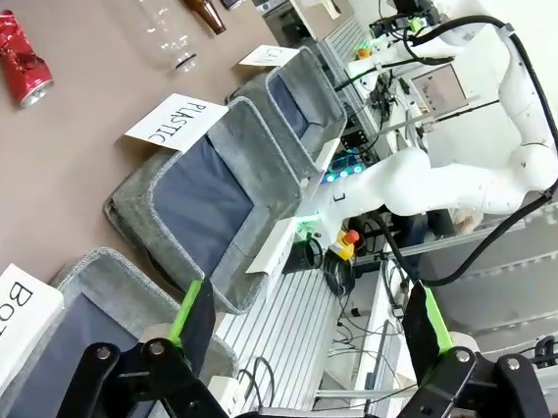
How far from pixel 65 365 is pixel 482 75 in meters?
3.499

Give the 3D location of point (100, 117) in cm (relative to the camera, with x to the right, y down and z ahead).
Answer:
(-25.3, -12.9, 44.9)

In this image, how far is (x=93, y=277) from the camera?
1.237 ft

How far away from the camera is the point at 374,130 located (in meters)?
1.991

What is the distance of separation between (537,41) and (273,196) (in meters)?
3.479

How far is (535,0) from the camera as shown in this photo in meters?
2.277

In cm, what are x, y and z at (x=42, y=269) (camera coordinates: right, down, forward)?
(-27.2, 7.0, 34.3)

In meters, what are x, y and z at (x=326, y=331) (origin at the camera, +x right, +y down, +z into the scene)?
(0.142, 0.372, 1.034)

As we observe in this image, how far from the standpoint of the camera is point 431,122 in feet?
9.464

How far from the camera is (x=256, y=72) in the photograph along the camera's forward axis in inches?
31.12

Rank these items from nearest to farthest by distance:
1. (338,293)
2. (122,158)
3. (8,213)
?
(8,213)
(122,158)
(338,293)

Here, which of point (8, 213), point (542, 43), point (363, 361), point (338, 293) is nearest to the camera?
point (8, 213)

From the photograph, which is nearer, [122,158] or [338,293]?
[122,158]

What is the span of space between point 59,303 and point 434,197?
2.533 ft

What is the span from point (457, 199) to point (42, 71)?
2.756 feet

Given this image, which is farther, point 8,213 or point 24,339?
point 8,213

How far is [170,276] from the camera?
0.449 m

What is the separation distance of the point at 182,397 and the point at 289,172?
22.42 inches

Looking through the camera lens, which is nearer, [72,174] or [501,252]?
[72,174]

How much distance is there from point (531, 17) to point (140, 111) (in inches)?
142.14

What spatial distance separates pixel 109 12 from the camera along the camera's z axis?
485 mm

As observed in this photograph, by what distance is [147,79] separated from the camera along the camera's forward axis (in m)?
0.531

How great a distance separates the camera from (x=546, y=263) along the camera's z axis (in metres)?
2.387
